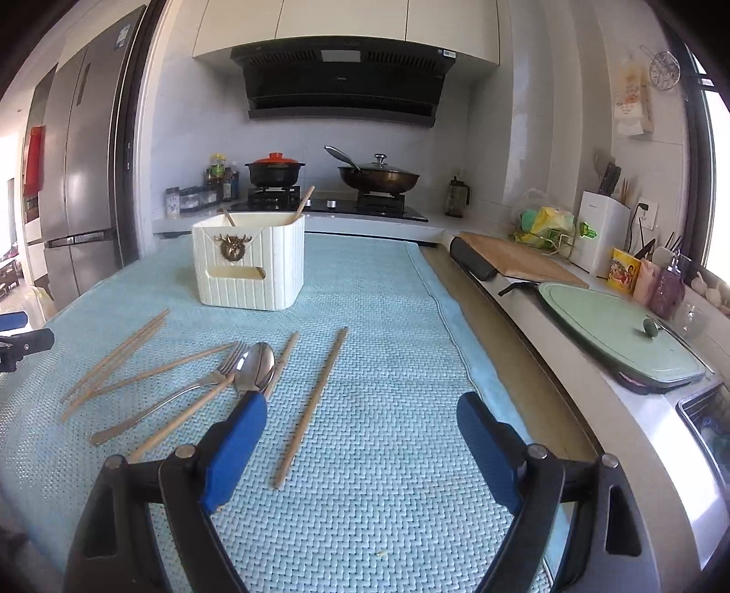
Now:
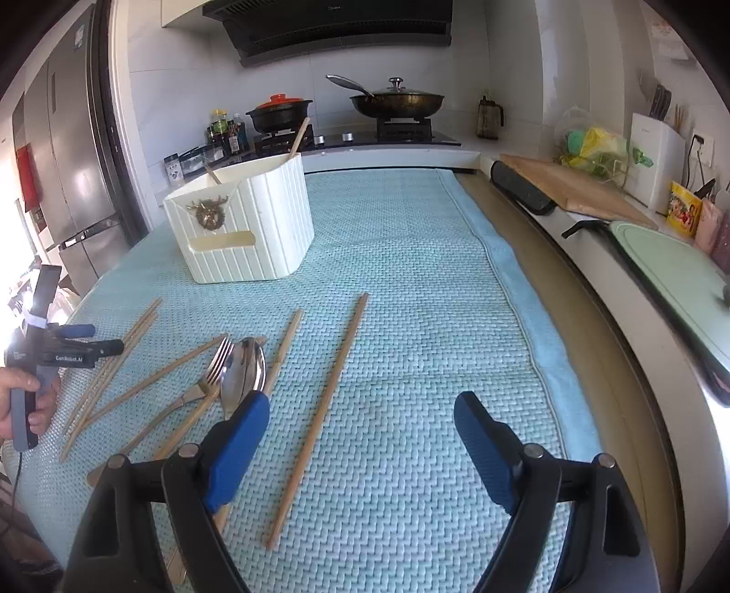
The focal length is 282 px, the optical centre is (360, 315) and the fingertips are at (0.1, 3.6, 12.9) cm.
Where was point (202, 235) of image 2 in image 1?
[221, 264]
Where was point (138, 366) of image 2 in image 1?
[149, 357]
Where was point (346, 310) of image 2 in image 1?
[331, 336]
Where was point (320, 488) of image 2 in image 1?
[316, 444]
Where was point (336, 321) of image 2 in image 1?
[323, 343]
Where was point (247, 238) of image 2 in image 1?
[259, 274]
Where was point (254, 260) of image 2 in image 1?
[260, 292]
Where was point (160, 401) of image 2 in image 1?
[176, 383]
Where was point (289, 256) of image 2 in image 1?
[287, 294]
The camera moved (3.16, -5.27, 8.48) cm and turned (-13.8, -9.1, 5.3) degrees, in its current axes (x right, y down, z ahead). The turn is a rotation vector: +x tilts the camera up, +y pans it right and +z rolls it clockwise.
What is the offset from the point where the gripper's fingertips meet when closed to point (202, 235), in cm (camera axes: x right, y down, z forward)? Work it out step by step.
Same point in image 1: (221, 264)
Lens distortion: too large to triangulate
Depth ≈ 27.6 cm
Right of the camera ≈ -18.1 cm
Down from the camera ≈ -9.2 cm
From the fingertips = (right, down, depth) − fingertips = (-18.1, -9.2, 27.6) − (0.1, 3.6, 12.9) = (-18.2, -12.8, 14.7) cm
Would the fingertips close on that exact spot? no
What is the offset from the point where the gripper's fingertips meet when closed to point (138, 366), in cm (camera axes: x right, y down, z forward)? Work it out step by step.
Same point in image 1: (149, 357)
Lens distortion: too large to triangulate
Depth ≈ 23.0 cm
Right of the camera ≈ -24.1 cm
Down from the camera ≈ 5.5 cm
From the fingertips = (right, down, depth) − fingertips = (-24.1, 5.5, 23.0) − (0.1, 3.6, 12.9) = (-24.2, 1.9, 10.1) cm
Would the fingertips close on that exact spot? no
